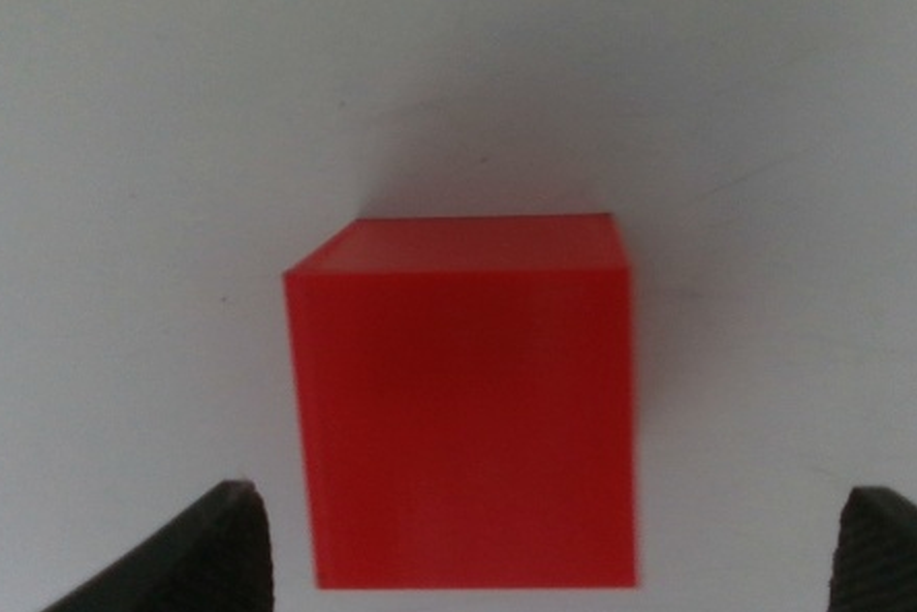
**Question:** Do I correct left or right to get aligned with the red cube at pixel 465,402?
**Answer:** left

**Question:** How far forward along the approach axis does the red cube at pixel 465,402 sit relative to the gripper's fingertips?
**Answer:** 24 mm

